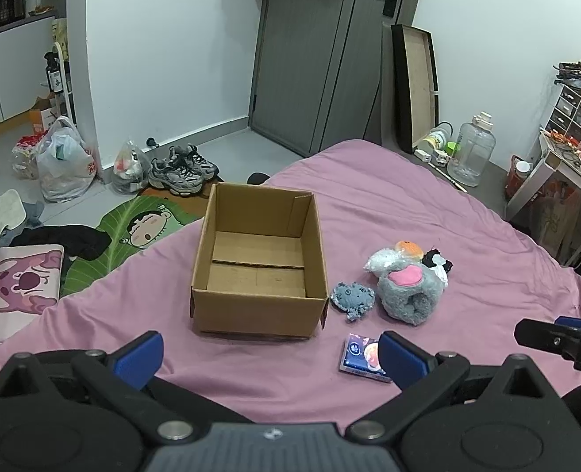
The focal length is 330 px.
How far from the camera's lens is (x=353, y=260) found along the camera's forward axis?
52.9 cm

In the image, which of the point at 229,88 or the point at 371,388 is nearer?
the point at 371,388

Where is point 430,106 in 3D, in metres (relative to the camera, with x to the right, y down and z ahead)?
(0.528, -0.489, 1.094)

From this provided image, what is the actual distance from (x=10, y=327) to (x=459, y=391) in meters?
0.97

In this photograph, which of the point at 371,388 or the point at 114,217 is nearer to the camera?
the point at 371,388

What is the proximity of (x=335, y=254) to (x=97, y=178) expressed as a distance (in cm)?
120.8

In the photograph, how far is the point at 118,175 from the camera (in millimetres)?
1186

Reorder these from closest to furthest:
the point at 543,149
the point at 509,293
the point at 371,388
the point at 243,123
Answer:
the point at 371,388
the point at 509,293
the point at 543,149
the point at 243,123

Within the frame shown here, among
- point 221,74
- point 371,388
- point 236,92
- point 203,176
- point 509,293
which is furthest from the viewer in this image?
point 236,92

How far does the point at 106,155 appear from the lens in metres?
1.21

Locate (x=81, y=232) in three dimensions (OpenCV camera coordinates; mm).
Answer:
(-730, -24, 988)

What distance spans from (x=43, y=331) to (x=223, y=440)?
1.395ft

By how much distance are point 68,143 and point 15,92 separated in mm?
1183

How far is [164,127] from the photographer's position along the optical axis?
4.540 ft

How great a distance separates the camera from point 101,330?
1.135ft

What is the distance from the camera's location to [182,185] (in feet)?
4.08

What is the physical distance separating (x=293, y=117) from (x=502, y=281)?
133.4 cm

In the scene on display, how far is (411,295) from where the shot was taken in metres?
0.41

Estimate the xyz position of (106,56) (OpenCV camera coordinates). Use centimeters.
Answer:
(-66.8, -68.2, 95.3)

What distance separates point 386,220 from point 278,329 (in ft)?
1.08

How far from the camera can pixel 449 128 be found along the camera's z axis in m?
1.10

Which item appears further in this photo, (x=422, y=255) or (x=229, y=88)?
(x=229, y=88)

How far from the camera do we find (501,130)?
3.287 feet
